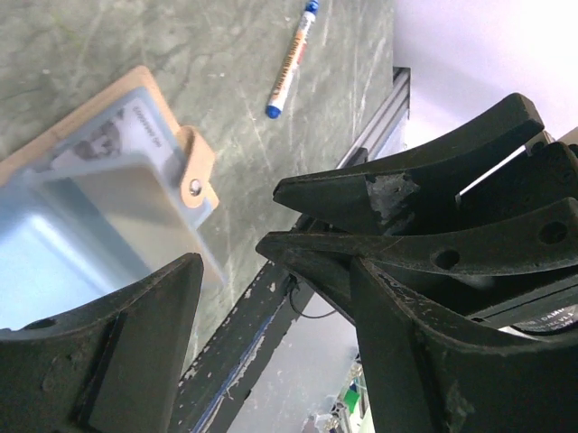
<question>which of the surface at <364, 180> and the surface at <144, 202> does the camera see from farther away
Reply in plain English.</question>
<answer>It would be the surface at <144, 202>.</answer>
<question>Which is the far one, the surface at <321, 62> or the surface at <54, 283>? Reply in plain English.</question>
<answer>The surface at <321, 62> lies farther out.</answer>
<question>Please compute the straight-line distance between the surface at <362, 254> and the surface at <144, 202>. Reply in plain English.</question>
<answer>My estimate is 12.6 cm.</answer>
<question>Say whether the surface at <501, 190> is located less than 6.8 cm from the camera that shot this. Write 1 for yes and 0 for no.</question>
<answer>0</answer>
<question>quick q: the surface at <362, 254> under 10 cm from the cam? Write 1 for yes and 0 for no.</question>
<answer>0</answer>
